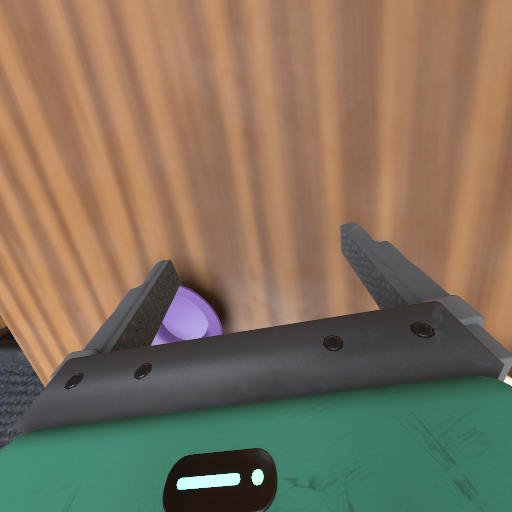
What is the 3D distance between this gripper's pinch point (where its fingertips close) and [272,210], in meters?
0.053

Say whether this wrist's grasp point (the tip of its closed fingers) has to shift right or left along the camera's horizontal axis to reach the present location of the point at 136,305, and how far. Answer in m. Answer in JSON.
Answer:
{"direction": "left", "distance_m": 0.059}

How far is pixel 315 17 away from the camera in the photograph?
5.56 inches

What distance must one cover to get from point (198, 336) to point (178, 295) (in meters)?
0.057

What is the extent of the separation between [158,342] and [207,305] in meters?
0.085

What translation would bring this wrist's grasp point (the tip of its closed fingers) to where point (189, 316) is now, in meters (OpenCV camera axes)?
(-0.069, 0.064, 0.090)

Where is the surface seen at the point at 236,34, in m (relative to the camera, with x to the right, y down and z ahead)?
(-0.013, -0.147, 0.153)

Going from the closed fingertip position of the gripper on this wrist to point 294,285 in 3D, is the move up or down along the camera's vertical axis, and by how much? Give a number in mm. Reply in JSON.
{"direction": "down", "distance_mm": 27}

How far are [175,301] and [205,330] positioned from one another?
4.4cm

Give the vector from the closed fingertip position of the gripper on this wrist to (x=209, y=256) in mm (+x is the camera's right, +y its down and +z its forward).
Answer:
(-43, 1, 65)

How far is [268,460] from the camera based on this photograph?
0.126 feet

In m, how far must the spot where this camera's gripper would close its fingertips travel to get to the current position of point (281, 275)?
0.062

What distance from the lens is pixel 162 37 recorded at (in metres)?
0.163

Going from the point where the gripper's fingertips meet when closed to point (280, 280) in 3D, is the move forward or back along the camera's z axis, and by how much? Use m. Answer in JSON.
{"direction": "forward", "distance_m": 0.056}

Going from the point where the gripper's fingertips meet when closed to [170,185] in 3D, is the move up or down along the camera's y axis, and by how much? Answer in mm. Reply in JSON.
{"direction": "up", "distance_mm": 61}

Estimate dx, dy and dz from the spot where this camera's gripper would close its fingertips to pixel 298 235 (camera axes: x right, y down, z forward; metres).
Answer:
(0.036, -0.017, 0.038)

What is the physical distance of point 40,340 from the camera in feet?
1.080

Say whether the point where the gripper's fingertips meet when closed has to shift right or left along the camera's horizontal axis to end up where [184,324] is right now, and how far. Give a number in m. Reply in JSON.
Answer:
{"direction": "left", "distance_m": 0.076}

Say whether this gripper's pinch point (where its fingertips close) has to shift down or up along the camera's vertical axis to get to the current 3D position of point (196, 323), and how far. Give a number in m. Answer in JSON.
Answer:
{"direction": "down", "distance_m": 0.072}

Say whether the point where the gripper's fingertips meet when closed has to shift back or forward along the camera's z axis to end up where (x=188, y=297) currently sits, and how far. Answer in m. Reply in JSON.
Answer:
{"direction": "forward", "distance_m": 0.067}
